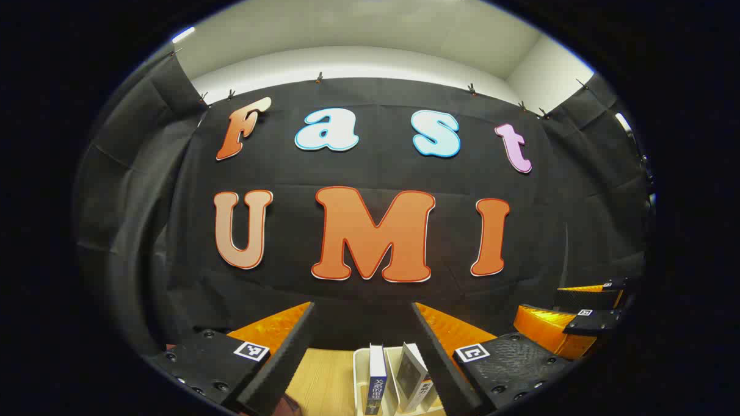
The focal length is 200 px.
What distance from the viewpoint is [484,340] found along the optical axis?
0.230 ft

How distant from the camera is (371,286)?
0.553m

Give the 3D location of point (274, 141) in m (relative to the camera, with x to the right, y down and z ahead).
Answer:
(-0.340, -0.280, 0.608)

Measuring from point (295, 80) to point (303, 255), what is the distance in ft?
2.823

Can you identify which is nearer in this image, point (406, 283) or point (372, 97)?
point (406, 283)

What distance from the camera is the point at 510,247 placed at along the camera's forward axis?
590 mm

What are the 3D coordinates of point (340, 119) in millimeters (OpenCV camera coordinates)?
(-102, -363, 630)

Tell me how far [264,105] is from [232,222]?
1.828 ft

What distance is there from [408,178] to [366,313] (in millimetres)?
514

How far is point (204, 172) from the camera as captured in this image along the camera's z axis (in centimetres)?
58.6

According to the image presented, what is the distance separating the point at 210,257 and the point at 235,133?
22.58 inches

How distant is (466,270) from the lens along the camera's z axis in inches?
22.90

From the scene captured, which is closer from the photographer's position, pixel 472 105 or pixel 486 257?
pixel 486 257

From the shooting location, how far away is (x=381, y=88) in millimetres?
665

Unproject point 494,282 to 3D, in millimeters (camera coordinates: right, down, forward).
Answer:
(466, 301, 568)

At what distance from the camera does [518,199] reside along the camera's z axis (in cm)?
62.4

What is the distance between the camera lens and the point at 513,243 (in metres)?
0.593

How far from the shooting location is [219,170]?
58.9 cm

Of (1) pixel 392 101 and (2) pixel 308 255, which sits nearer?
(2) pixel 308 255

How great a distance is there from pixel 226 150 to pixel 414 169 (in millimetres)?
727

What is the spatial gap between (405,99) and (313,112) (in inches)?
14.26
